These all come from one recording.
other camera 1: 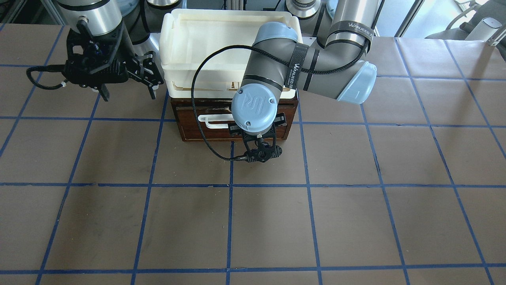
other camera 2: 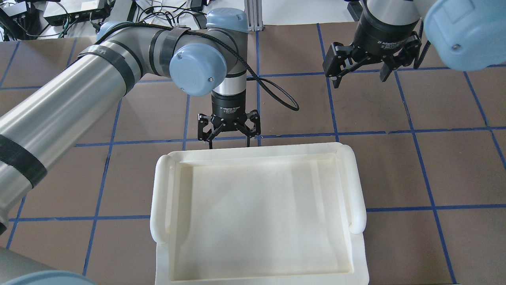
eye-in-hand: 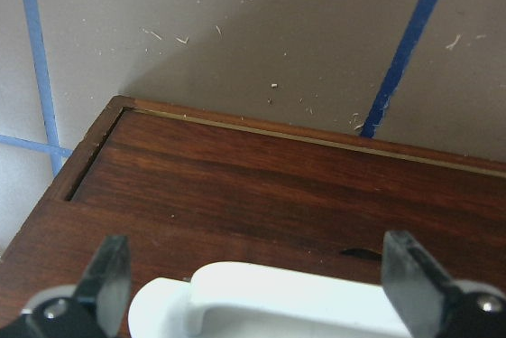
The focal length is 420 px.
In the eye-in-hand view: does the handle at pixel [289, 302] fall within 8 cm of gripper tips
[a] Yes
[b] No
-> [a]
